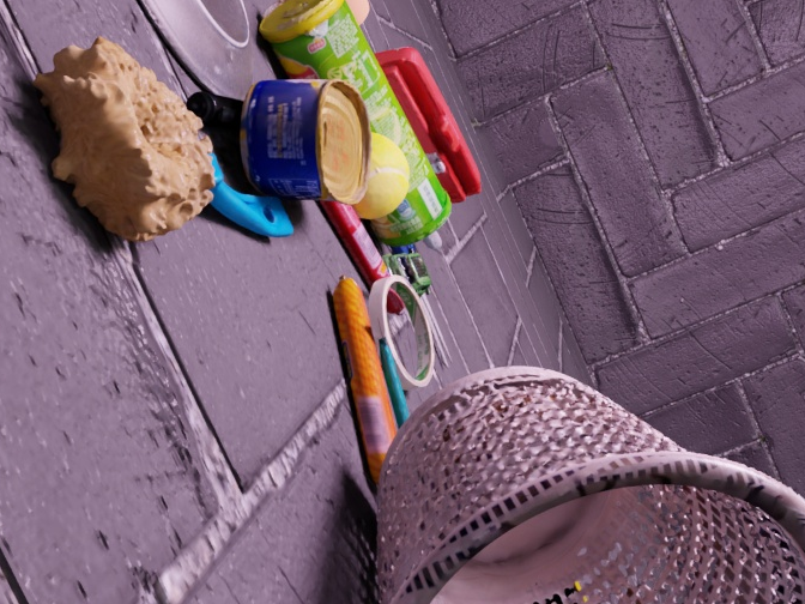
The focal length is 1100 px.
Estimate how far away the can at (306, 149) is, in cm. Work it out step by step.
Opposite edges: (240, 135), (372, 135)
True size ≈ 8.2 cm
Size in the image = 372 − 240 = 132 px
Distance from the camera = focal length × true size / size in the image = 1100 × 8.2 / 132 = 68.3 cm
